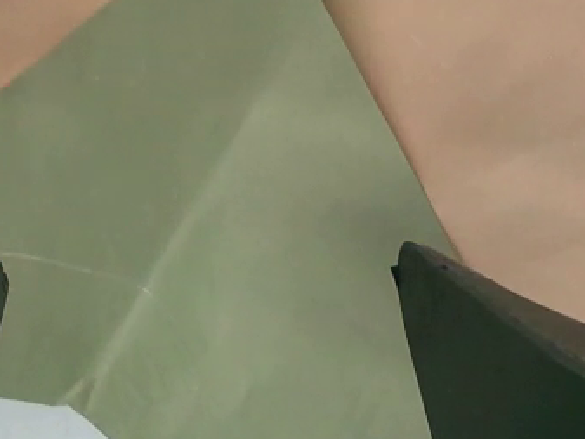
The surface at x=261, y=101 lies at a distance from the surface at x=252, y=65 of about 2.3 centimeters.
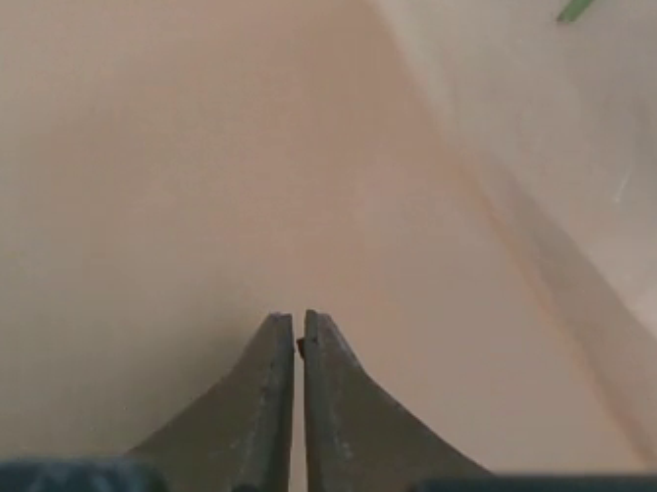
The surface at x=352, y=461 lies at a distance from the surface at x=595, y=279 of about 18.8 centimeters.
